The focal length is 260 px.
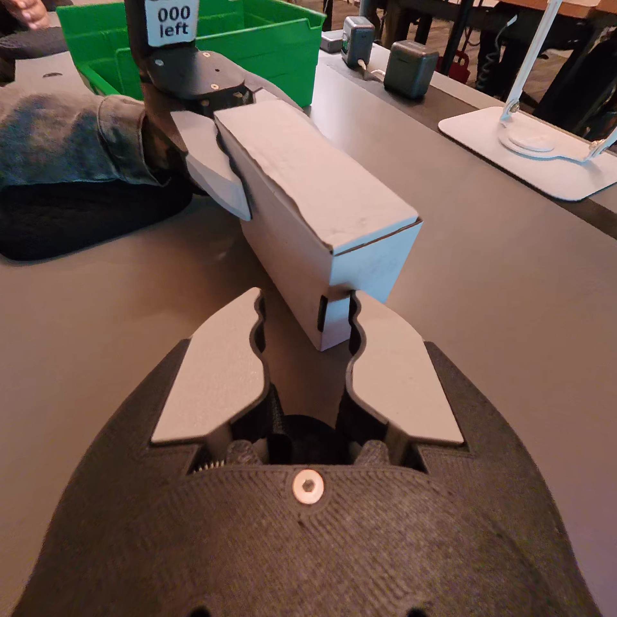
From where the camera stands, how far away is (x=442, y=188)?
1.049 feet

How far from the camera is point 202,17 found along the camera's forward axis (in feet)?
1.394

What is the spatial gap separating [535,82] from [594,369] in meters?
3.741

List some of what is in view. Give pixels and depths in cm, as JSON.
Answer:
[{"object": "green bin", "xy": [260, 43], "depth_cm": 32.6}, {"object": "box", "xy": [317, 187], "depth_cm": 13.4}]

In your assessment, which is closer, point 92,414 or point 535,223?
point 92,414

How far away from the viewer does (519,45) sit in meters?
1.352

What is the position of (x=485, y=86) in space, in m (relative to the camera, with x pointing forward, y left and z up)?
(1.387, -0.946, 1.187)

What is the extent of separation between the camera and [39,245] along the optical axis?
9.22 inches

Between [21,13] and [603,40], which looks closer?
[21,13]

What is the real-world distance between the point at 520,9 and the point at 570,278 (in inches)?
70.28

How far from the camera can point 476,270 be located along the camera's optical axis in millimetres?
249

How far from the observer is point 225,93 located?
19.9 cm

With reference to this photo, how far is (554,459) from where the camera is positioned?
0.165 metres

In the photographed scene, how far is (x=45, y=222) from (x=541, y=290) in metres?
0.462

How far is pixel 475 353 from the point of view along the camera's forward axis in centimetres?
20.3

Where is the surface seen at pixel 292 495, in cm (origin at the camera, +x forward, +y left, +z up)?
(4.9, 0.3, -3.5)

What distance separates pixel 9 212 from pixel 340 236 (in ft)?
1.072

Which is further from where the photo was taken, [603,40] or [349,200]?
[603,40]
